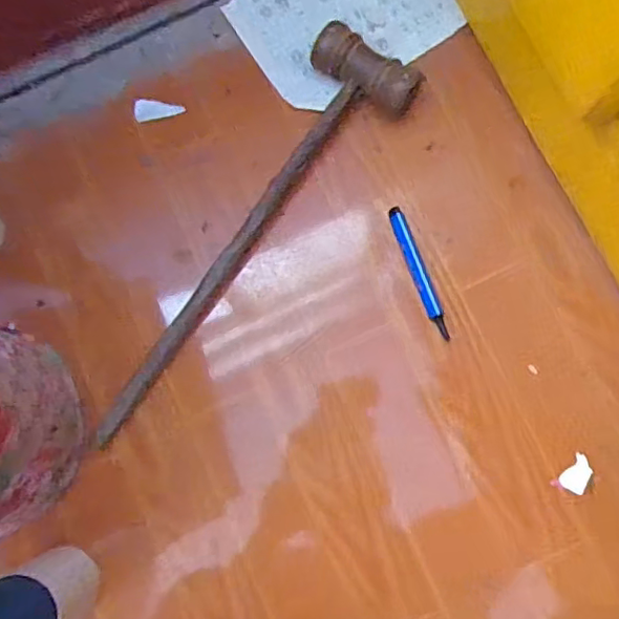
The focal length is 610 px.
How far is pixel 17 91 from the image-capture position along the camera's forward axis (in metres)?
0.54

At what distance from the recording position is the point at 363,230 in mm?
506

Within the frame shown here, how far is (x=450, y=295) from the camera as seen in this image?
0.50 metres

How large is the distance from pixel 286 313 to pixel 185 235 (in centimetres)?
10.9

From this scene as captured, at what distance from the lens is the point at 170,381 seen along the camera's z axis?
0.49 meters

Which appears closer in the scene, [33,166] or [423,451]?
[423,451]

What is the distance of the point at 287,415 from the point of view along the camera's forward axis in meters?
0.49

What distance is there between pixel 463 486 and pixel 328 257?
8.26 inches

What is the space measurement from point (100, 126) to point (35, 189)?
0.256ft

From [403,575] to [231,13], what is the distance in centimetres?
49.1

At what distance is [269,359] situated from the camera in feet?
1.62

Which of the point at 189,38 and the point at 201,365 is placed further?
the point at 189,38

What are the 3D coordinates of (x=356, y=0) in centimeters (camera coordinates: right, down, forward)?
(4.1, -27.1, 53.9)

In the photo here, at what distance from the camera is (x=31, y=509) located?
462mm

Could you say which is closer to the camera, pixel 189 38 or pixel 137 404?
pixel 137 404

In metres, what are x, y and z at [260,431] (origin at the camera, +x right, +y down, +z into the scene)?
(-0.039, 0.098, 0.491)

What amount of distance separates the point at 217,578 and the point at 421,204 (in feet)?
1.12

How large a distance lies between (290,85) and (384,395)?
27.6 centimetres

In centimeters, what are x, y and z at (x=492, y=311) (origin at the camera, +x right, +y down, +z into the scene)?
(14.7, 0.1, 49.4)

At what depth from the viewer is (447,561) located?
471 mm

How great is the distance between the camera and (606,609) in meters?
0.46
